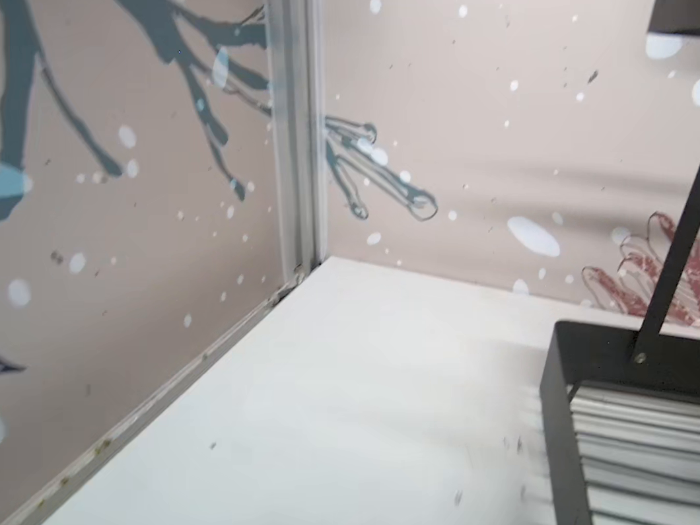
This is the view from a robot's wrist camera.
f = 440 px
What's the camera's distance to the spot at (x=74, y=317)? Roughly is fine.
roughly 33 cm
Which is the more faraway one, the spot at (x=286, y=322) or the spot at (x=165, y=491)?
the spot at (x=286, y=322)
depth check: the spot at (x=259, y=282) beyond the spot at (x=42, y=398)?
yes
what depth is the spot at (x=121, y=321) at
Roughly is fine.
roughly 36 cm
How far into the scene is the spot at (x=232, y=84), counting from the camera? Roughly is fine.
roughly 44 cm
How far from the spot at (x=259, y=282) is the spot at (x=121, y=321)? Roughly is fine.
roughly 18 cm
